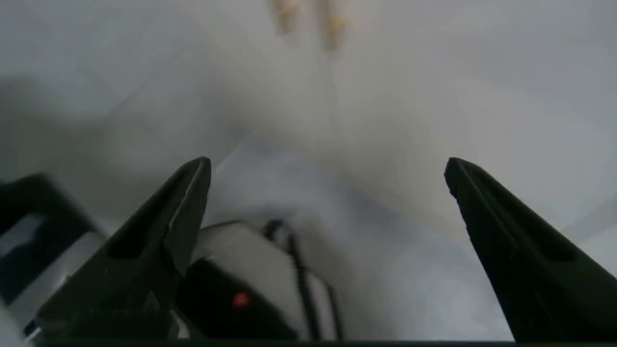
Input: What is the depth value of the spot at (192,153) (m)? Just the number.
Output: 0.969
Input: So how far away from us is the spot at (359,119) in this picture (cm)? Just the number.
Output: 67.8
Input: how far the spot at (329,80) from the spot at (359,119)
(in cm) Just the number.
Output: 10.8
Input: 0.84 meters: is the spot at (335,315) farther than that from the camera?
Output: no
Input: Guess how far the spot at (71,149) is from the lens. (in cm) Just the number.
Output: 72.4
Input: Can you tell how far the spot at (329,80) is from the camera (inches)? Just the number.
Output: 24.8
